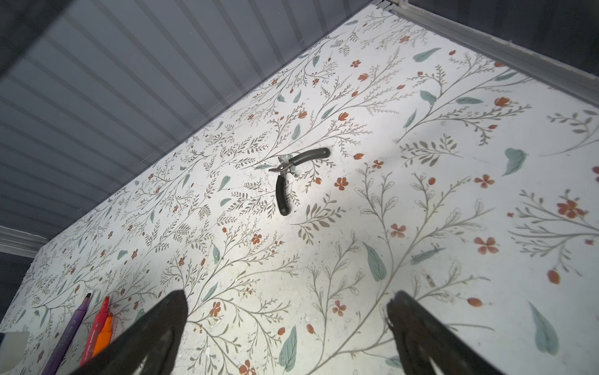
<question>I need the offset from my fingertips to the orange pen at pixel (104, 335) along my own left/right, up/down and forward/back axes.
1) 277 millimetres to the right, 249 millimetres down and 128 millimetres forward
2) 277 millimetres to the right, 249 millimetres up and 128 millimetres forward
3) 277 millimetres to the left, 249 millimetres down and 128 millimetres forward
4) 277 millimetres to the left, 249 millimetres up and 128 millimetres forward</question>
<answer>3)</answer>
